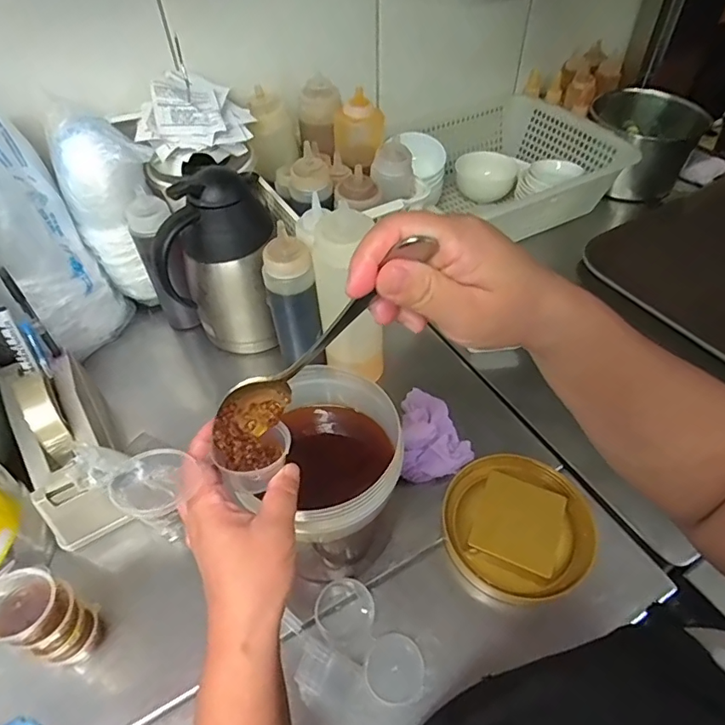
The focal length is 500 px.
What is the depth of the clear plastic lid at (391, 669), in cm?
41.8
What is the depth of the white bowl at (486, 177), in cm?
90.0
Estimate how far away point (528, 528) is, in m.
0.47
